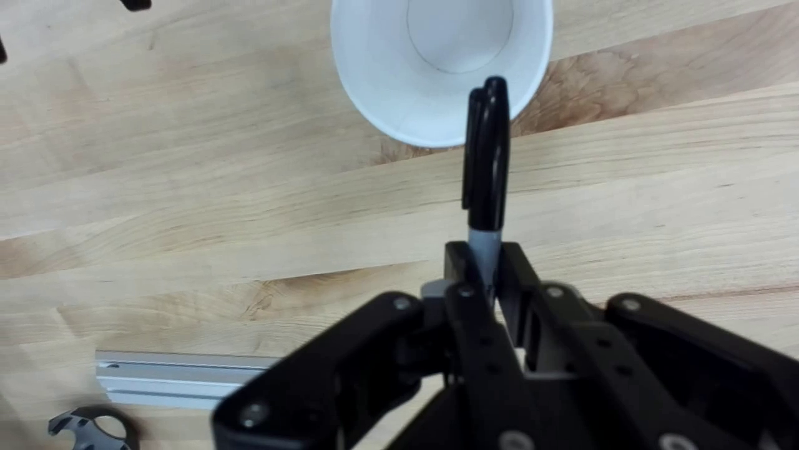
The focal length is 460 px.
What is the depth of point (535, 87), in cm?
17.9
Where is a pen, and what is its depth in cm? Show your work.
Pixel: (490, 163)
Opposite edges: (463, 188), (506, 190)
Size in the image = √((506 − 463)² + (190 − 188)²) = 43 px
Actual size ≈ 1.5 cm
Distance from the camera = focal length × actual size / size in the image = 460 × 1.5 / 43 = 16.0 cm
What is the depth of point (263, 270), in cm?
40.1
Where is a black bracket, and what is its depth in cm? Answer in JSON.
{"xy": [103, 431], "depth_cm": 54.9}
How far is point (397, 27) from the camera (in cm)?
26.0
